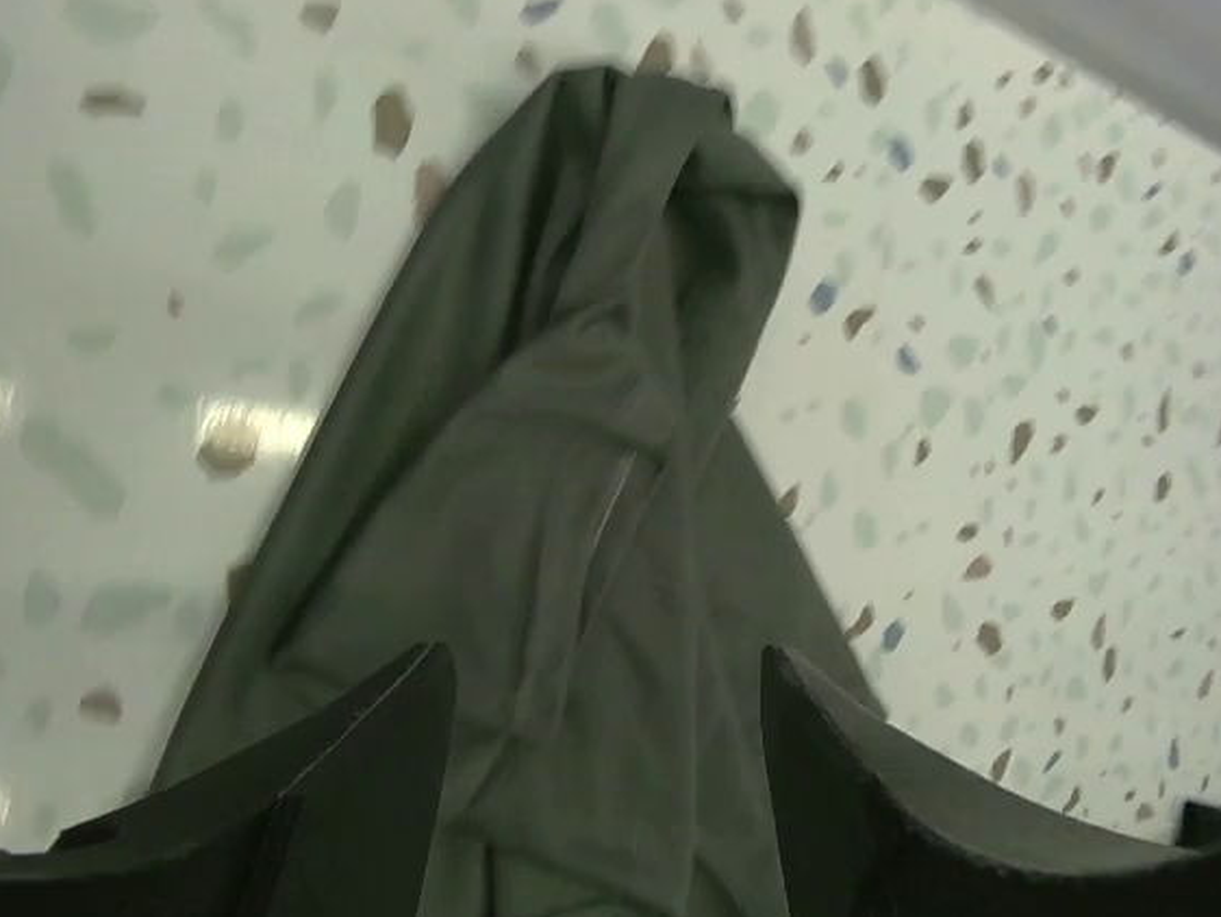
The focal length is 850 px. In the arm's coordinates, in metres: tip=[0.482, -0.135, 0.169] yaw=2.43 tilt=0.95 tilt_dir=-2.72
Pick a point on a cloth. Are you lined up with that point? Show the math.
Cloth: pixel (529, 490)
Where the gripper would land if lowered vertically: (402, 594)
Offset right in the image ≈ 0.039 m
Offset up in the image ≈ 0.033 m
Image right, in the arm's axes = (cos(yaw), sin(yaw)) = (cos(2.43), sin(2.43)) = (-0.757, 0.653)
Image up, in the arm's axes = (-sin(yaw), cos(yaw)) = (-0.653, -0.757)
Move = offset right × image right + offset up × image up = 0.039 × (-0.757, 0.653) + 0.033 × (-0.653, -0.757) = (-0.051, 0.000) m
New position = tip + move = (0.482, -0.135) + (-0.051, 0.000) = (0.431, -0.135) m
Length of the move = √((-0.051)² + 0.000²) = 0.051 m
Lined up (within 0.02 m)? 0.051 ≥ 0.02, so no
